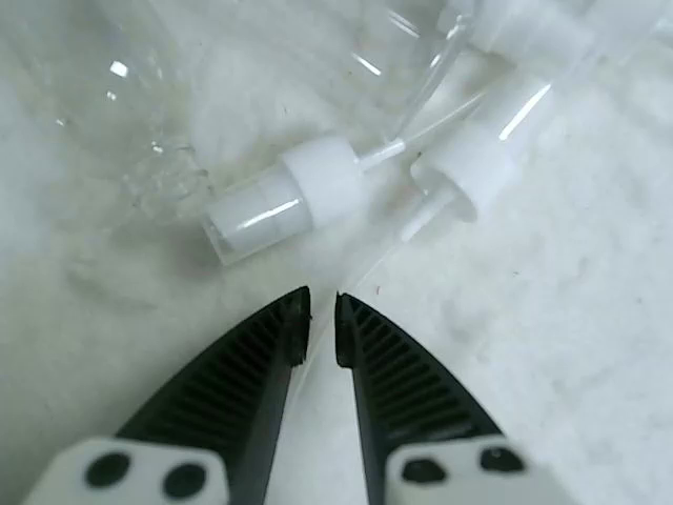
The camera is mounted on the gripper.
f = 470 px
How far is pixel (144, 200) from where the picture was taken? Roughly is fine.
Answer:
roughly 16 centimetres
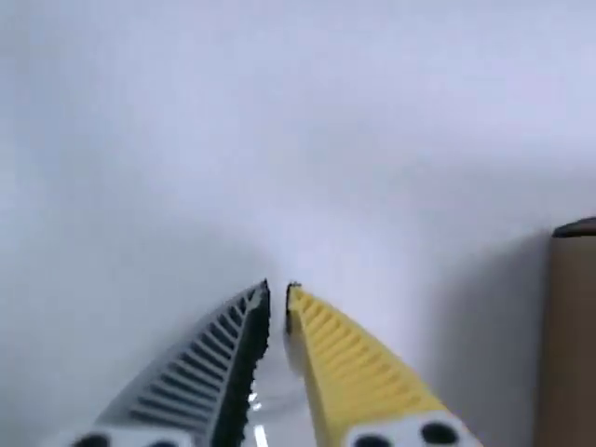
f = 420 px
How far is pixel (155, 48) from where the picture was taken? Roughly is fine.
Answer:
roughly 15 centimetres
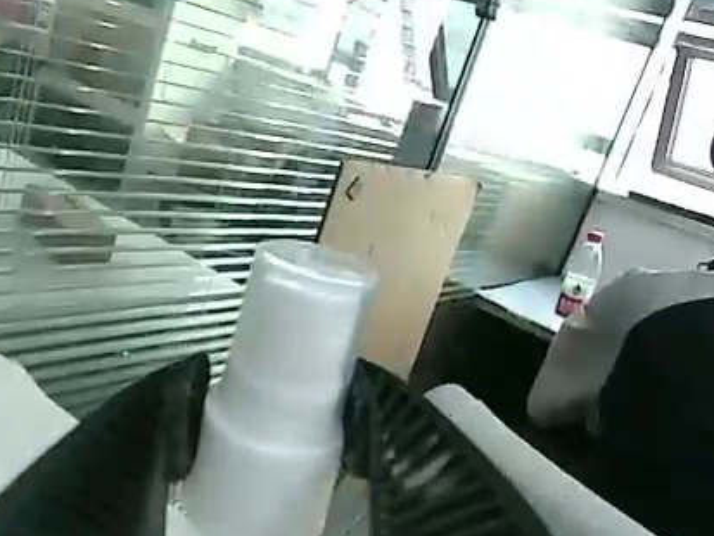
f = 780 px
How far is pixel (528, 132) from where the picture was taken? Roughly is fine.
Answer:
roughly 161 centimetres
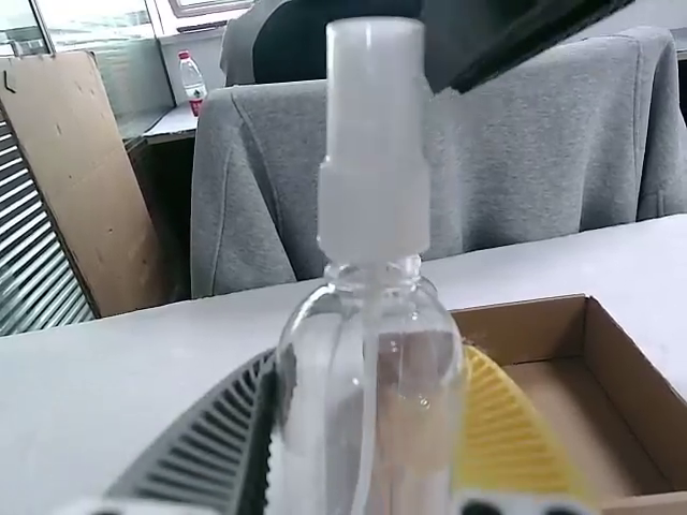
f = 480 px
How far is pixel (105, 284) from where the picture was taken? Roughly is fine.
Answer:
roughly 111 centimetres
